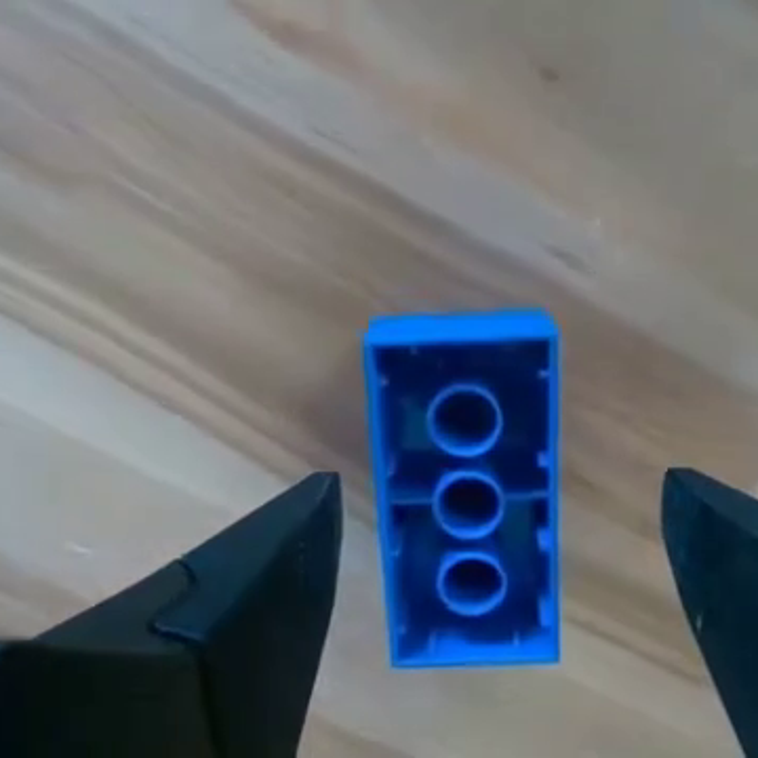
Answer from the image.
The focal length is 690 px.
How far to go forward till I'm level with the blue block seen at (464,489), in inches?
0.6 inches

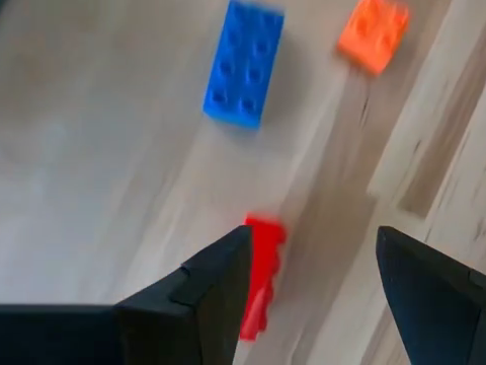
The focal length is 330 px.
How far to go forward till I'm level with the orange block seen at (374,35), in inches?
4.1 inches

